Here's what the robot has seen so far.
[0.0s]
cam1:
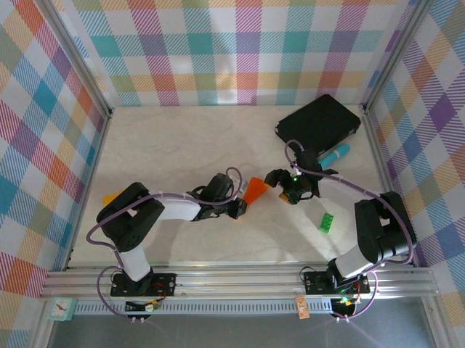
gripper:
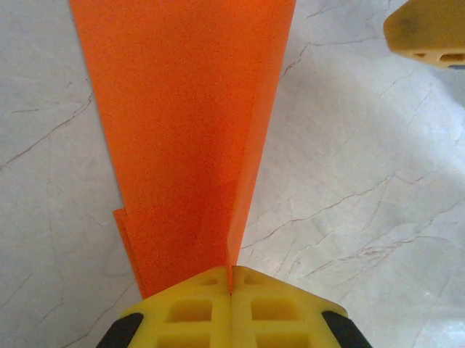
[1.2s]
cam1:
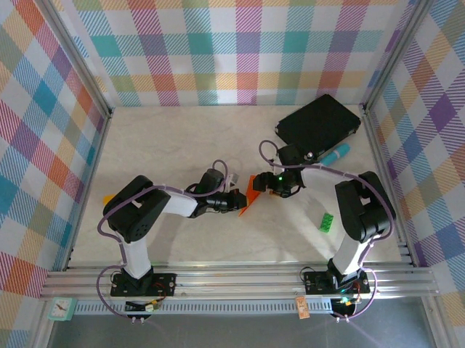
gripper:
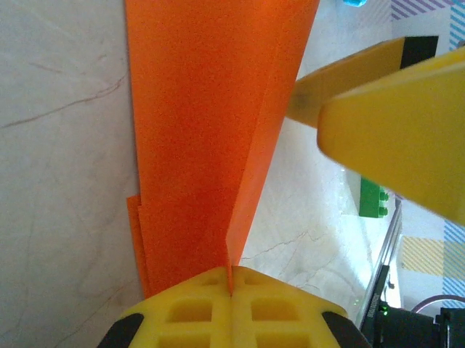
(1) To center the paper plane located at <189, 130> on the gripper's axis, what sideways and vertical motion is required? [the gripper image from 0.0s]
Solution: Left by 16 millimetres, up by 39 millimetres
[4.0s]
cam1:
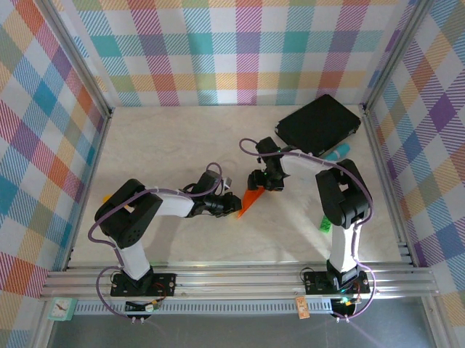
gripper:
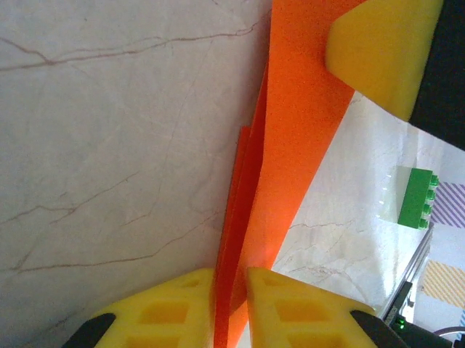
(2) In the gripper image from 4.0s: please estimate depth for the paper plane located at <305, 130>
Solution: 108 millimetres
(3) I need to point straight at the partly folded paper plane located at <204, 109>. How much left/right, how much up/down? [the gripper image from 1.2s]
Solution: Left by 9 millimetres, up by 48 millimetres
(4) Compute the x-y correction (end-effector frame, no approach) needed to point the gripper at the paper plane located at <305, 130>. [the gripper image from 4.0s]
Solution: Right by 29 millimetres, up by 40 millimetres
